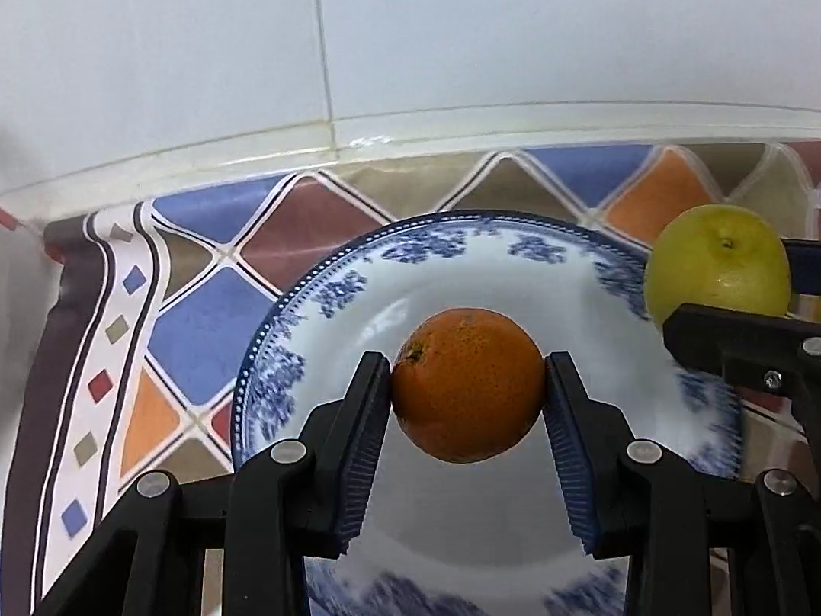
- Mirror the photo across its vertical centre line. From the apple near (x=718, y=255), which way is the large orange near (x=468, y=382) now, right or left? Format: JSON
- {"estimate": "right"}
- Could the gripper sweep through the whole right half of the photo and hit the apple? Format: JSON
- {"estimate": "yes"}
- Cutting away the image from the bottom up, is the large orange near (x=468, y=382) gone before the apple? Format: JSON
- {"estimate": "yes"}
